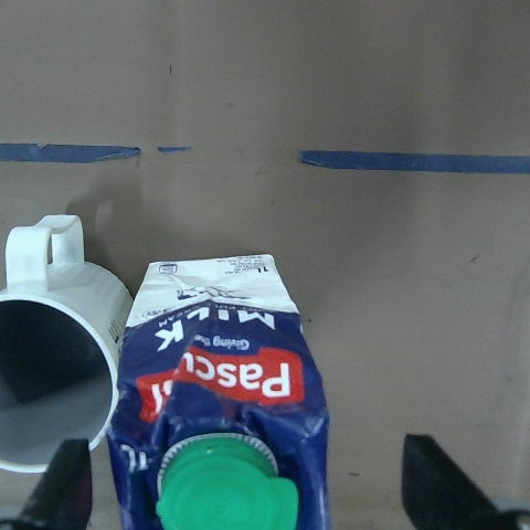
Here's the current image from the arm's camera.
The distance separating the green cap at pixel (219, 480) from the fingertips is 3.8 cm.
